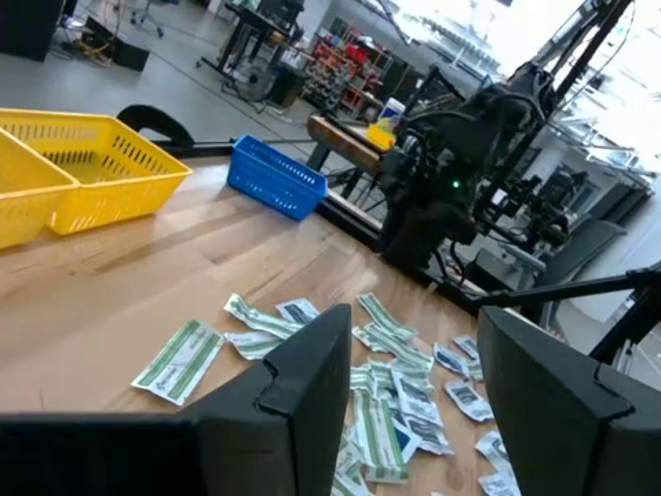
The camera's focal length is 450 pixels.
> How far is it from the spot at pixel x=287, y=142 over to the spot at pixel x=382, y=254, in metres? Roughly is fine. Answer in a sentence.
As the crow flies, the spot at pixel x=287, y=142 to the spot at pixel x=382, y=254 is 3.30 m.
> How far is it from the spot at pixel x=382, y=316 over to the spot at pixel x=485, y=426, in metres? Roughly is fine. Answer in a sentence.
As the crow flies, the spot at pixel x=382, y=316 to the spot at pixel x=485, y=426 is 0.17 m.
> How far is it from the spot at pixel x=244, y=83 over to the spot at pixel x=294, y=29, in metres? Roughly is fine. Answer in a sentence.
As the crow flies, the spot at pixel x=244, y=83 to the spot at pixel x=294, y=29 is 0.69 m.
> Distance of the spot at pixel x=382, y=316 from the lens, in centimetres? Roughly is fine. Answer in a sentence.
The spot at pixel x=382, y=316 has a depth from the camera of 55 cm.
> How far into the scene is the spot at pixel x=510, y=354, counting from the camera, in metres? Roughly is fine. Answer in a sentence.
Relative to the camera, the spot at pixel x=510, y=354 sits at a depth of 0.08 m.
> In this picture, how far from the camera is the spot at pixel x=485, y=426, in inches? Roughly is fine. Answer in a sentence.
Looking through the camera, the spot at pixel x=485, y=426 is about 18 in away.
